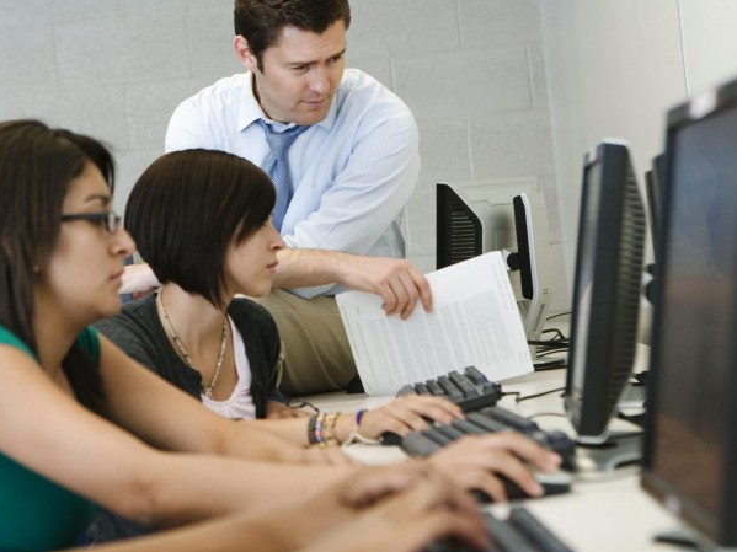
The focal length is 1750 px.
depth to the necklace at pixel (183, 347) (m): 2.63
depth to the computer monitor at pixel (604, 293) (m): 1.96
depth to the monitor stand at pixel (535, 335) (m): 3.29
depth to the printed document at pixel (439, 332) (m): 2.71
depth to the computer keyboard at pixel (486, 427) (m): 2.11
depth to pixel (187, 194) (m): 2.61
